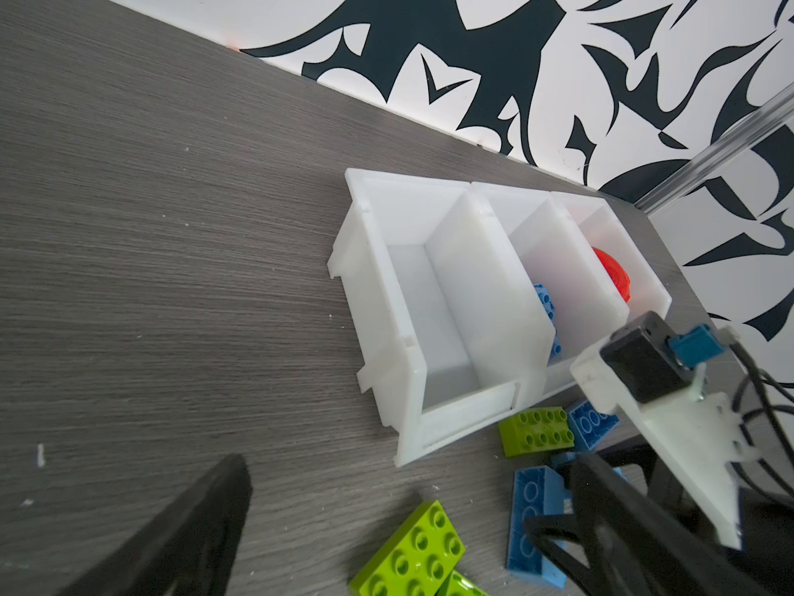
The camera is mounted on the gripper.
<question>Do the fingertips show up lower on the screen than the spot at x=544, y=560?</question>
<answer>No.</answer>
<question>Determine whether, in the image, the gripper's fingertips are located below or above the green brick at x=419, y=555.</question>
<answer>The gripper's fingertips appear above the green brick at x=419, y=555 in the image.</answer>
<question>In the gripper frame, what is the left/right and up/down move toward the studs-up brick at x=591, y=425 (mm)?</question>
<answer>Move the gripper 170 millimetres to the right and 154 millimetres down.</answer>
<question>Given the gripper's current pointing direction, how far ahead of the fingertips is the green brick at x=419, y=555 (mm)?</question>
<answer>Roughly 44 millimetres.</answer>
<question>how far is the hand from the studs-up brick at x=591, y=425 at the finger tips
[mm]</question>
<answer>Looks like 276 millimetres.</answer>
